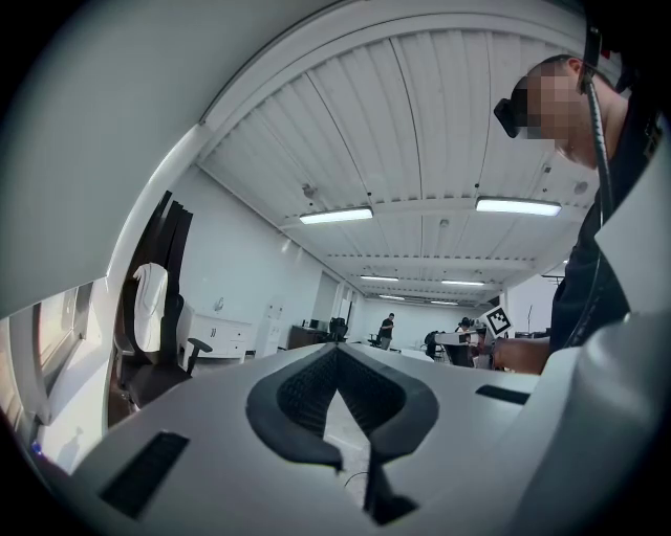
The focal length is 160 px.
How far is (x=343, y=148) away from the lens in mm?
1585

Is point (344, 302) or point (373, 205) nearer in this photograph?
point (373, 205)

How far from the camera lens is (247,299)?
2.879 metres

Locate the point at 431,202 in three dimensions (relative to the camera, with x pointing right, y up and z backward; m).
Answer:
(1.335, 0.898, -1.944)

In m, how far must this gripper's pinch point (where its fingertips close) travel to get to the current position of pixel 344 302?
5.312

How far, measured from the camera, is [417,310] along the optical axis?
16.304 feet

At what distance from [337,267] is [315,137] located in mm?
3875

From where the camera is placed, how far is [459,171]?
141.0 centimetres

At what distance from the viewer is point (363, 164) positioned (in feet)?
5.750

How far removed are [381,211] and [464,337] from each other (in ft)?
7.417

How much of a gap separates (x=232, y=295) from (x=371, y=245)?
3144mm

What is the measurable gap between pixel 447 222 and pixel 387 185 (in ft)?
4.106

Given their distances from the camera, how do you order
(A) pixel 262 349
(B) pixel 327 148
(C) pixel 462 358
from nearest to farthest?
(C) pixel 462 358
(B) pixel 327 148
(A) pixel 262 349

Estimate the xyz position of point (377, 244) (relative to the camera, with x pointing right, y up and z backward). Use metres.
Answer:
(0.959, 0.505, -3.568)

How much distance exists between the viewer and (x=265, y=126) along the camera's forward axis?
139.7cm

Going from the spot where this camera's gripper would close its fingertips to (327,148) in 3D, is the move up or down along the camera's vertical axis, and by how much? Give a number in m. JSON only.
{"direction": "up", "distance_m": 1.458}

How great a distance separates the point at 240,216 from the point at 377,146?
102.31 inches

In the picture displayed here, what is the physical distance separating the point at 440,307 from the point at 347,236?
404.9cm

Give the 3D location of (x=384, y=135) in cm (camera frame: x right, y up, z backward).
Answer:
(49.7, 136.3, -133.2)

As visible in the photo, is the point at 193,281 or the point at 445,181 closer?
the point at 445,181

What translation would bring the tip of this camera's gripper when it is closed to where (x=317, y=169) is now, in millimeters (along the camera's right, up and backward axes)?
(-270, 1382, -1842)

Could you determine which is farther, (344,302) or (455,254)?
(344,302)

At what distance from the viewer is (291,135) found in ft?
4.948

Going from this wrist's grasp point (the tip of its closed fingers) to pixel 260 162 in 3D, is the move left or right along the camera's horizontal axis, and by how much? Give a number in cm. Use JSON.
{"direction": "left", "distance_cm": 111.8}

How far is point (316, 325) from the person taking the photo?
16.847 feet

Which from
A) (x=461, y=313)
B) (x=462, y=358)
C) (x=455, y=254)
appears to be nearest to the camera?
(x=462, y=358)

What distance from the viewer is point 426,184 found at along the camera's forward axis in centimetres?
176.4
